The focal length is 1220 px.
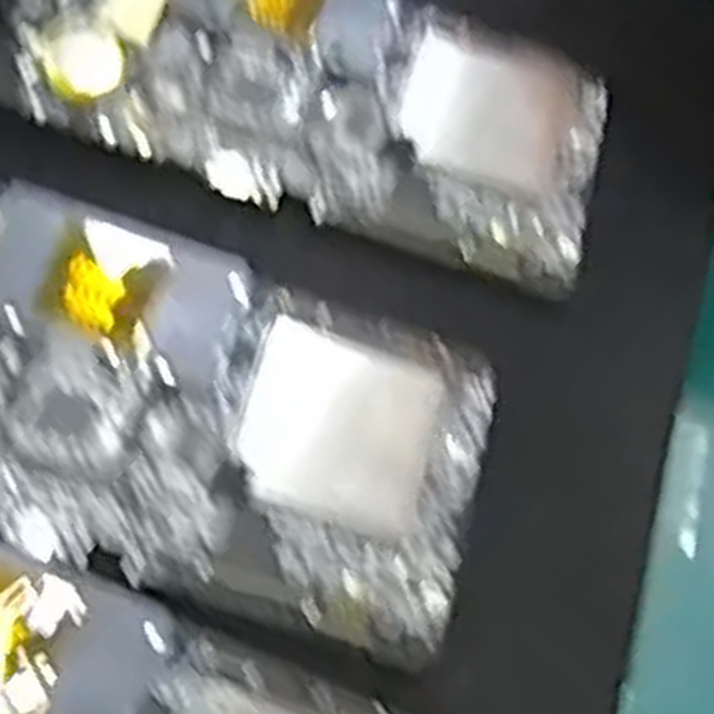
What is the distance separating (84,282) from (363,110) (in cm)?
8.7

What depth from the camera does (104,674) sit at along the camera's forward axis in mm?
240

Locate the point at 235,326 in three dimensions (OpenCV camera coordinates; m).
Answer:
(-0.028, -0.007, 0.273)

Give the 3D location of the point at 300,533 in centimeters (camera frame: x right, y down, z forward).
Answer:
(-1.2, 3.7, 26.1)

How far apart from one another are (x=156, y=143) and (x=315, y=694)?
132 mm

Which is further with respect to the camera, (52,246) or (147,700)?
(52,246)

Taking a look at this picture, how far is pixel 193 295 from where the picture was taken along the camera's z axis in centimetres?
27.2

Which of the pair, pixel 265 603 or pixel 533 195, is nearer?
pixel 265 603

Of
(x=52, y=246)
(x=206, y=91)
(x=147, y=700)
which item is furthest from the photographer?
(x=206, y=91)

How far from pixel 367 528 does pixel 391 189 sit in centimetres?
8.6

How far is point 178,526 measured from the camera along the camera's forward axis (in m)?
0.26

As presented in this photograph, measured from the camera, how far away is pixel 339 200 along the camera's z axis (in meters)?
0.29

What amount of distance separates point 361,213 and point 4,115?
8.9 centimetres

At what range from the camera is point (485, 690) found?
267 millimetres

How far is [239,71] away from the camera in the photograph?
0.30m

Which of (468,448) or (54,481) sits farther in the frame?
(468,448)

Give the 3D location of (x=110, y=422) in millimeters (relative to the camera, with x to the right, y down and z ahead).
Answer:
(-53, 14, 260)

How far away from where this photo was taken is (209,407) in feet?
0.87

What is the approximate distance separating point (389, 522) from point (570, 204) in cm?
9.9

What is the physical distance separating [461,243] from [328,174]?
0.04 meters

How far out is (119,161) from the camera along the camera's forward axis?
0.951 feet

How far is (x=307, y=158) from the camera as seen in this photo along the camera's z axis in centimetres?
29.8

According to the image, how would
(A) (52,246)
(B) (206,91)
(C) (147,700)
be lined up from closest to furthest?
(C) (147,700) → (A) (52,246) → (B) (206,91)
